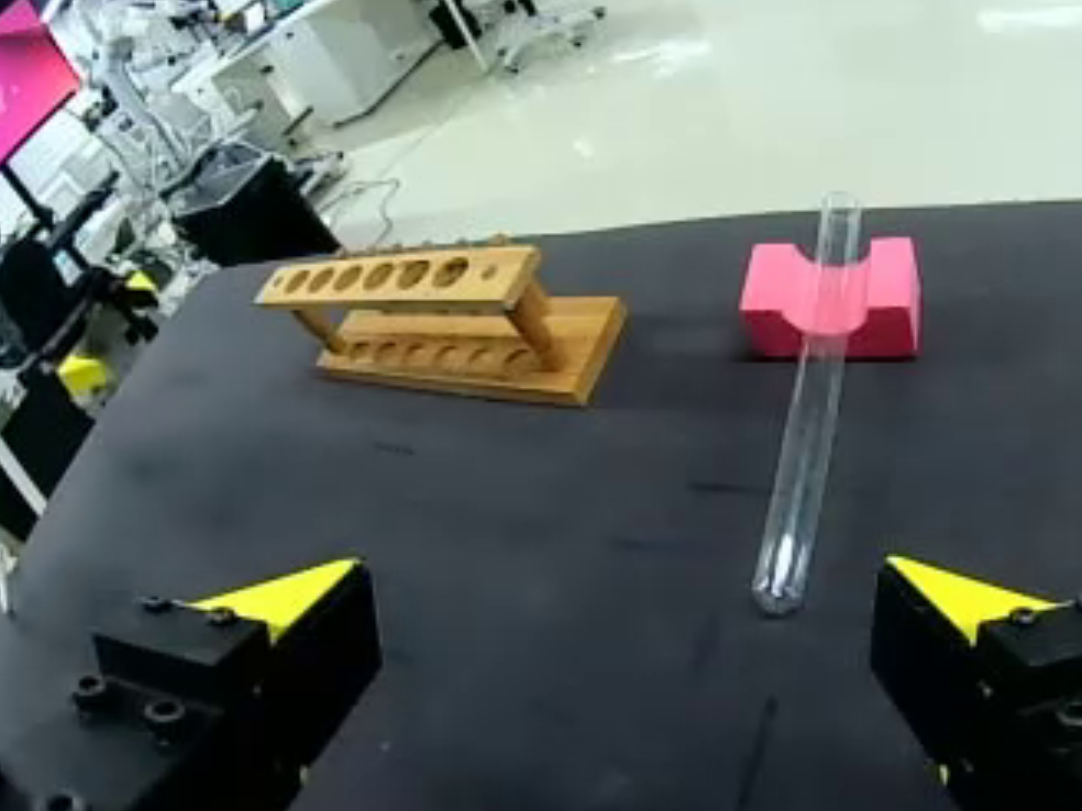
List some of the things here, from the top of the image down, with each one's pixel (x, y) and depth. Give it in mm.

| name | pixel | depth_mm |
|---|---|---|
| pink test tube holder | [780, 298] | 316 |
| wooden test tube rack | [529, 370] | 381 |
| clear glass test tube | [780, 575] | 261 |

